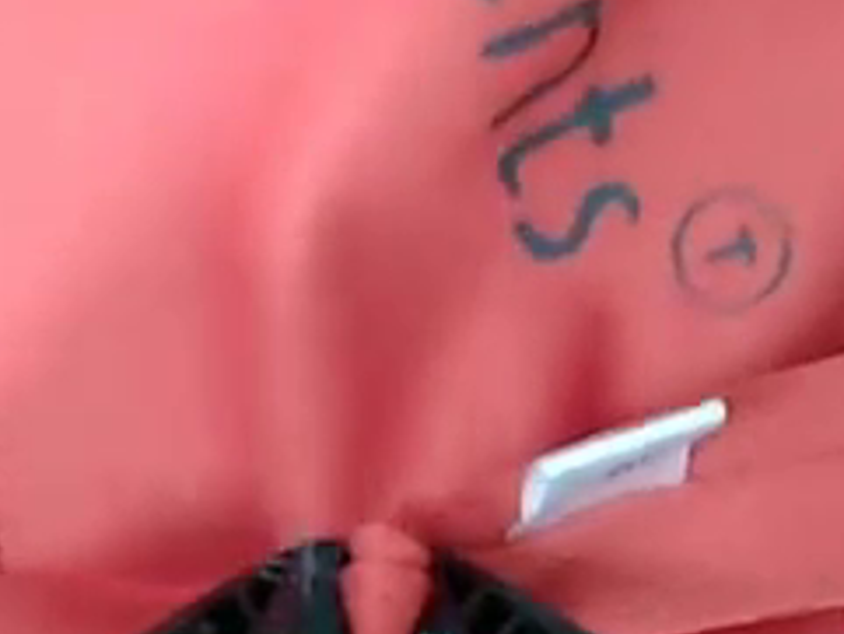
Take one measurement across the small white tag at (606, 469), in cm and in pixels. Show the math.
Real size ≈ 1.8 cm
Edges: (523, 497), (709, 436)
Apparent size = √((709 − 523)² + (497 − 436)²) = 196 px
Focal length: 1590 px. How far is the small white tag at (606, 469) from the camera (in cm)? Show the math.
Depth = focal length × real size ÷ apparent size = 1590 × 1.8 ÷ 196 = 14.6 cm
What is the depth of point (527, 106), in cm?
14.4
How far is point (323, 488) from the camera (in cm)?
15.6
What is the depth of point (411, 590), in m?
0.14
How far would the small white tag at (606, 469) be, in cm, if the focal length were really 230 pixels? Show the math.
Depth = focal length × real size ÷ apparent size = 230 × 1.8 ÷ 196 = 2.1 cm
